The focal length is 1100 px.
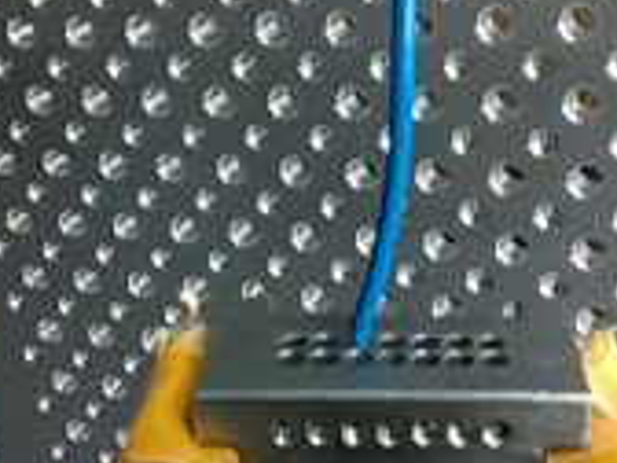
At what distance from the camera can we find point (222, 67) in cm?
29.9

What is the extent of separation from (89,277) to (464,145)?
13.8 cm

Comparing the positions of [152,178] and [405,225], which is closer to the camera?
[405,225]

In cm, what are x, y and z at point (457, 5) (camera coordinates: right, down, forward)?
(3.6, -5.4, 26.3)

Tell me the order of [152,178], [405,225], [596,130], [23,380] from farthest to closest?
1. [23,380]
2. [152,178]
3. [405,225]
4. [596,130]

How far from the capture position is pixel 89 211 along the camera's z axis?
1.120ft

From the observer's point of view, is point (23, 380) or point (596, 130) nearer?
point (596, 130)

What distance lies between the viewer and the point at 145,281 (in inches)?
13.78

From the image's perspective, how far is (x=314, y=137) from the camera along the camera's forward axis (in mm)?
298

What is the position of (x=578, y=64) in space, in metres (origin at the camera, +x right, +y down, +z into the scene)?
(0.064, -0.040, 0.258)

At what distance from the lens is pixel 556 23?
25.6cm

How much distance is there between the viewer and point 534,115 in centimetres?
26.8

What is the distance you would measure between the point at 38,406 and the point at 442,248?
0.169m

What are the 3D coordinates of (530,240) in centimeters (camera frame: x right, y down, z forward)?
(5.8, 0.2, 28.4)

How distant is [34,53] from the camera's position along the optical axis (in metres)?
0.323

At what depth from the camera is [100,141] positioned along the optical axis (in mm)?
328

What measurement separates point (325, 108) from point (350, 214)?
1.23 inches

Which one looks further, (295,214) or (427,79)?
(295,214)

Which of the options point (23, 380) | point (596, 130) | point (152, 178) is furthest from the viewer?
point (23, 380)

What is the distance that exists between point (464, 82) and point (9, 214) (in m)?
0.161

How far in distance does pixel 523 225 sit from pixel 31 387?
19.2 cm

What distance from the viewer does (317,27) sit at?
0.282 meters

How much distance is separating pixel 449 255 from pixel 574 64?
0.066 metres
